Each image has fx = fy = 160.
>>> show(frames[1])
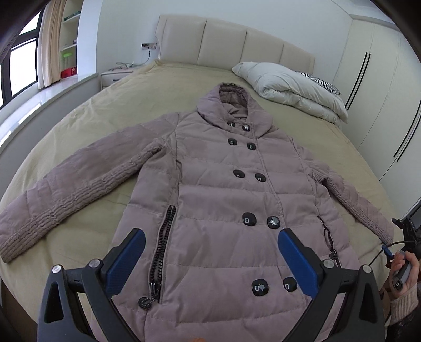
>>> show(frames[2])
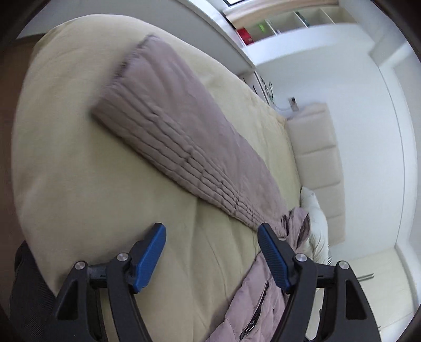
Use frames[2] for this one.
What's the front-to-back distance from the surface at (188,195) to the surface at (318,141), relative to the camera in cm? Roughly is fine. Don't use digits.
one hundred twenty-eight centimetres
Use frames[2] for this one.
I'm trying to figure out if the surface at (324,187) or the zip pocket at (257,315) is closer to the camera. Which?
the zip pocket at (257,315)
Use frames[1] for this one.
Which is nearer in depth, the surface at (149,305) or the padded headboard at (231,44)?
the surface at (149,305)
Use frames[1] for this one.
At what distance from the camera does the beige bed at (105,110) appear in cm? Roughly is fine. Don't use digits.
forty-three centimetres
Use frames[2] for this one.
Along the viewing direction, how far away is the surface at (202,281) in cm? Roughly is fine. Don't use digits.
fourteen centimetres
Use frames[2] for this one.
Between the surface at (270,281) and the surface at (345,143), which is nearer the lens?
the surface at (270,281)
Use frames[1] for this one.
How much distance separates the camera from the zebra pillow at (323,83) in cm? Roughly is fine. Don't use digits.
eighty-seven centimetres
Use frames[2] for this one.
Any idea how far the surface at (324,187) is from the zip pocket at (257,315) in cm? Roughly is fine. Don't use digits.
one hundred seventy-five centimetres
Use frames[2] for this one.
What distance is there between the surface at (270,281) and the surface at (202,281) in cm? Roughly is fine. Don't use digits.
eighteen centimetres
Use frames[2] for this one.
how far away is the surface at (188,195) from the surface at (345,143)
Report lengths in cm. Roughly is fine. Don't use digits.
two hundred two centimetres
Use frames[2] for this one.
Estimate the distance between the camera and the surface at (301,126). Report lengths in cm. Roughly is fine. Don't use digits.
one hundred forty-nine centimetres
